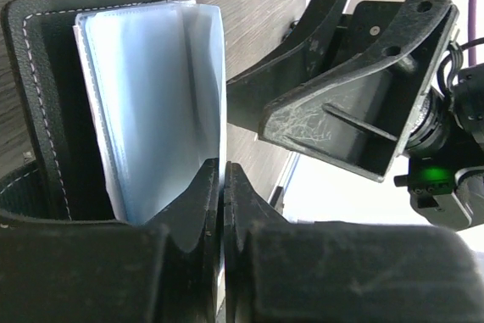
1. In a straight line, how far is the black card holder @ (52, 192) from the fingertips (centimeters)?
about 6.3cm
